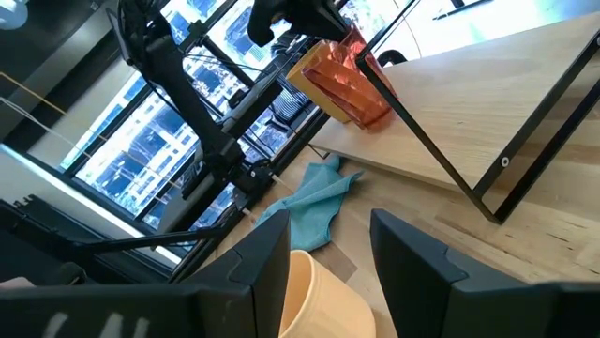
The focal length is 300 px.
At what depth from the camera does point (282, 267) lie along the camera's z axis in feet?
0.279

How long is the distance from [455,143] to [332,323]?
7.73 inches

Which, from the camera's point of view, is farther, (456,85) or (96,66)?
(96,66)

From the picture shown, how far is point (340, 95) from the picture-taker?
16.19 inches

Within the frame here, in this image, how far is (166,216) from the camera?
1.233 metres

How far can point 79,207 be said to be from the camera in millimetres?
2991

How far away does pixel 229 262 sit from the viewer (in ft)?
0.217

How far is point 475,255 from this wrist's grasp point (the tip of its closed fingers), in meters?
0.197

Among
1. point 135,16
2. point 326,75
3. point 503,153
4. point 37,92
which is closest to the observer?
point 503,153

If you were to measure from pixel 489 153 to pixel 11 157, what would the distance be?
3905 millimetres

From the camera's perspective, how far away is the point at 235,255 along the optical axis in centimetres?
6.9

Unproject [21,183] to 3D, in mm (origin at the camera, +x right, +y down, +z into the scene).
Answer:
(-2626, 131, 2767)

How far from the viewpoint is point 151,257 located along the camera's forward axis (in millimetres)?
3004

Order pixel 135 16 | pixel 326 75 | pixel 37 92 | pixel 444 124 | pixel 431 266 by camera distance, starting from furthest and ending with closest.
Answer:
pixel 37 92 → pixel 135 16 → pixel 326 75 → pixel 444 124 → pixel 431 266

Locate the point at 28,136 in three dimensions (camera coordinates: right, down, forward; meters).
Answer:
(-2.677, -0.315, 2.897)

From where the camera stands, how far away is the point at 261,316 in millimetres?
64

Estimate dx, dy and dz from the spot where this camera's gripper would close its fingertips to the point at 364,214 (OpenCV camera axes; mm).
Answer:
(66, 40, 286)

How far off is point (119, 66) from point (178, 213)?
2722 millimetres

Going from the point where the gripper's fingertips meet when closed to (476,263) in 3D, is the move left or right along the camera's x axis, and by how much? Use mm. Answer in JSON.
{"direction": "right", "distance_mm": 27}

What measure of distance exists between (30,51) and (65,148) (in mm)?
925

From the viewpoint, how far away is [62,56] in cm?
285.8

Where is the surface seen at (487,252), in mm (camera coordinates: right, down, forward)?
(147, 67, 243)

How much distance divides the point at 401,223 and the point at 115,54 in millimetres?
3705

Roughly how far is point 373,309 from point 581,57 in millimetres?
285

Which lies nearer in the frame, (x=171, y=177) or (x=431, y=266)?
(x=431, y=266)

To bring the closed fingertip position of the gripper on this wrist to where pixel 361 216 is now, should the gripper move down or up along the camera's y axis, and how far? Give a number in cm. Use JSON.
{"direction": "down", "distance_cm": 4.3}

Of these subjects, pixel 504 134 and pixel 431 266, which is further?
pixel 504 134
